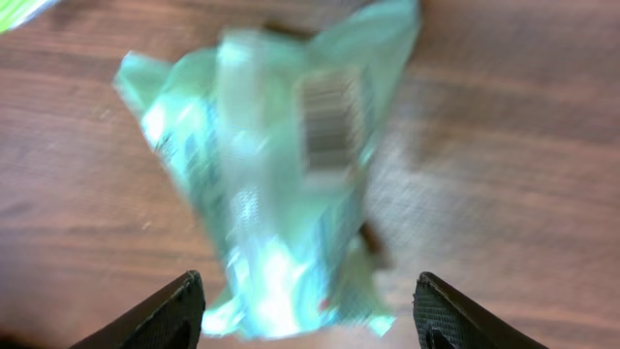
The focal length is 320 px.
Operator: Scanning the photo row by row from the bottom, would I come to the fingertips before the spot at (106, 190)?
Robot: Yes.
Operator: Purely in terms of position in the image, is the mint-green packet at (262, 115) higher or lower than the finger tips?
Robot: Higher.
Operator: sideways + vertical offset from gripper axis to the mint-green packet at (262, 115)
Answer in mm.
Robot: 11 mm to the left; 51 mm up.
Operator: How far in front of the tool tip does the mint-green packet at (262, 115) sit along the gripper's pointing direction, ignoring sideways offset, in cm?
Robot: 0.8 cm.
